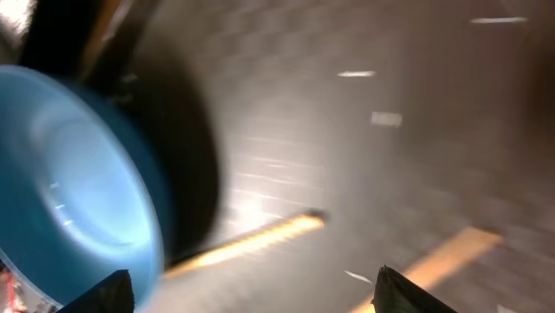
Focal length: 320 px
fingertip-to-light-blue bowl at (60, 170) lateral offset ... left 0.181 m
